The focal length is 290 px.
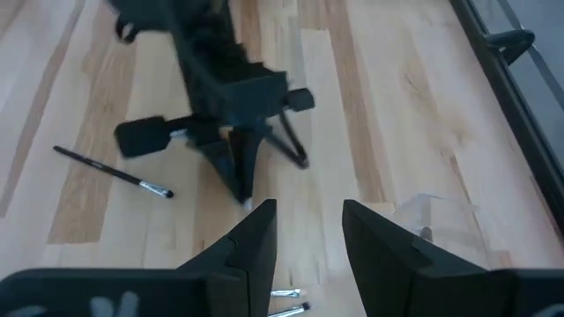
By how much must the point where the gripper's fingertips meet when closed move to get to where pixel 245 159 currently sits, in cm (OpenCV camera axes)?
(-4.6, -1.8, 16.3)

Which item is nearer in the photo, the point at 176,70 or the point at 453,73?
the point at 176,70

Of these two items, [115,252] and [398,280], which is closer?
[398,280]

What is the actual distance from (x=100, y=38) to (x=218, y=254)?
430 millimetres

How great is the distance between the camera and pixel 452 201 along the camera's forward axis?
32.3 centimetres

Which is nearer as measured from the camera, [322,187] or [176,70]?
[322,187]

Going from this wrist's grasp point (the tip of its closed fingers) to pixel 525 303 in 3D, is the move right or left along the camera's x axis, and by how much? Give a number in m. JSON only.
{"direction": "right", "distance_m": 0.021}

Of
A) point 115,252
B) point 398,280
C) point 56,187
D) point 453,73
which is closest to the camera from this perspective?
point 398,280

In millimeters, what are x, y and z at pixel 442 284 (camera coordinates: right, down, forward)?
(28, 22, 50)

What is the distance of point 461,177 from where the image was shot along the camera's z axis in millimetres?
337

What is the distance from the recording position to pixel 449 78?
0.405m

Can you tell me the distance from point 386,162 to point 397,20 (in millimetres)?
257

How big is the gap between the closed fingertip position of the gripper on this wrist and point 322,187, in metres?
0.209

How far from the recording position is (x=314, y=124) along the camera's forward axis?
13.78 inches

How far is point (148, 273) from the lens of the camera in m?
0.036

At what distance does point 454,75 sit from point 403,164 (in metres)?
0.179

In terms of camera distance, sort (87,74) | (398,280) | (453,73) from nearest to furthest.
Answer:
(398,280) → (87,74) → (453,73)

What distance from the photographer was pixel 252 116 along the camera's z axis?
0.688 ft

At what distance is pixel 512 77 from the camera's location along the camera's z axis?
0.393 metres

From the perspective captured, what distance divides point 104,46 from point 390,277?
0.438 meters

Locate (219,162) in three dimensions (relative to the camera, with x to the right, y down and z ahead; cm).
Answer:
(-5.9, 0.3, 26.9)

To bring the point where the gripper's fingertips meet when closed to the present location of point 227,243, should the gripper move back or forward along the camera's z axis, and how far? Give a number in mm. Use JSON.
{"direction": "back", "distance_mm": 39}

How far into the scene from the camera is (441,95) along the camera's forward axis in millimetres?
390

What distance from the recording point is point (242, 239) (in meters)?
0.072

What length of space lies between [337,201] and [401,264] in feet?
0.821

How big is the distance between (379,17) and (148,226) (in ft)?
1.442

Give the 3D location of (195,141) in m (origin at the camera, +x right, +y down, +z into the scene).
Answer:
(-0.076, -0.016, 0.250)
